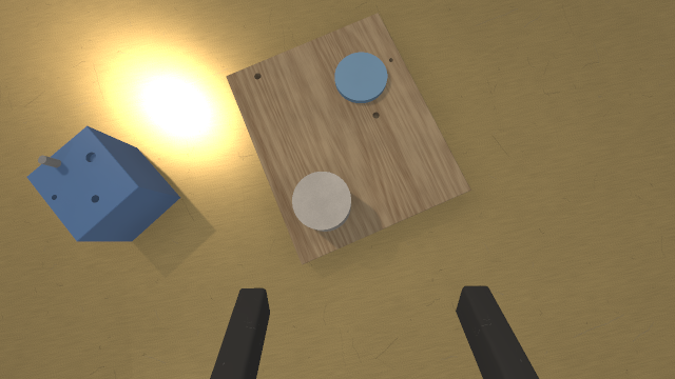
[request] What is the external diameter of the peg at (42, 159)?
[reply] Approx. 0.7 centimetres.
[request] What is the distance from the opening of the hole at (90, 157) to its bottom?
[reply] Approx. 0.4 centimetres.
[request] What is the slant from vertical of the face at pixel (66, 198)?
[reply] Approx. 90°.
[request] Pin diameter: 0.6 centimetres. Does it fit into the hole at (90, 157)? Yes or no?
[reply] Yes.
